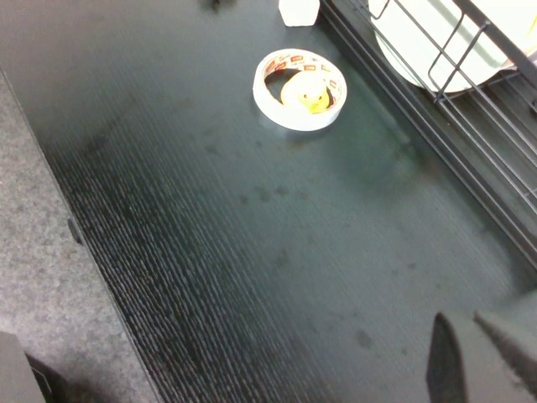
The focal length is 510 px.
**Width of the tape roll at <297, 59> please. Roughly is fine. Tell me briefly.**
The tape roll at <297, 59> measures 9 cm across.

